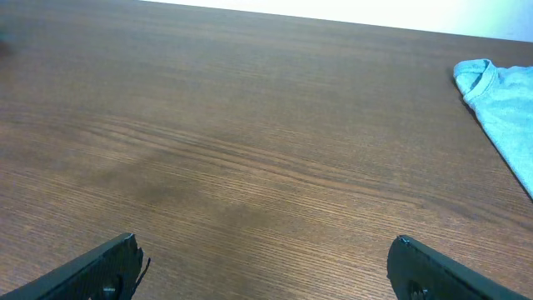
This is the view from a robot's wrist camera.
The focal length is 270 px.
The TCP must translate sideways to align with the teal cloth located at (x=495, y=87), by 12.6 inches right.
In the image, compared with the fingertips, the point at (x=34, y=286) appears lower.
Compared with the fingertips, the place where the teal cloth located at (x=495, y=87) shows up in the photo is higher.
